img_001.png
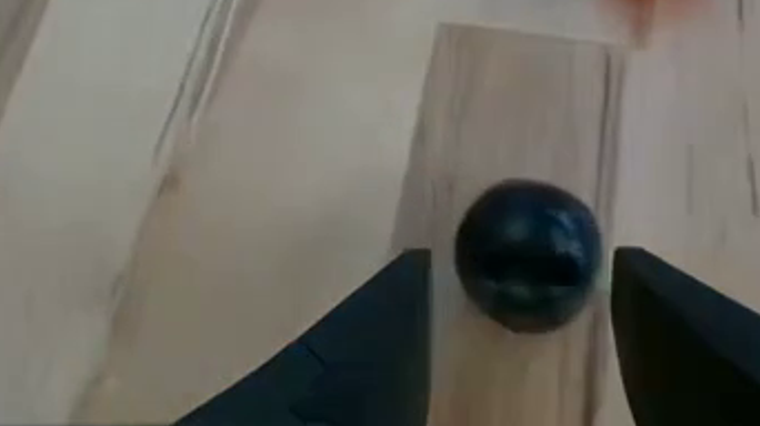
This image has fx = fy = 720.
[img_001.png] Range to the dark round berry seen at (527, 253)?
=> 0.117 m
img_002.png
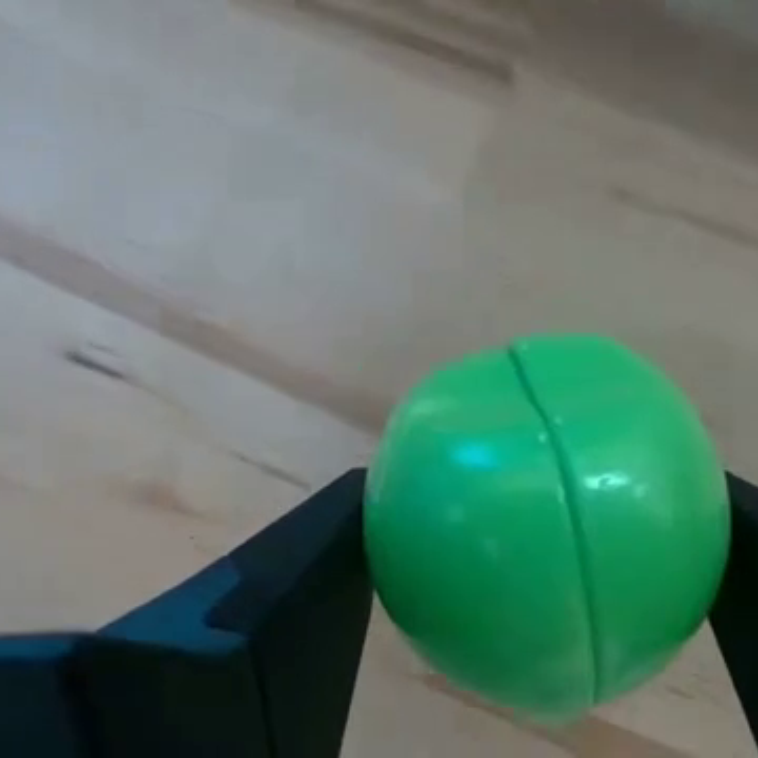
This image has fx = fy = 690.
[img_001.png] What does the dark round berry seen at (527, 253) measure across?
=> 0.024 m
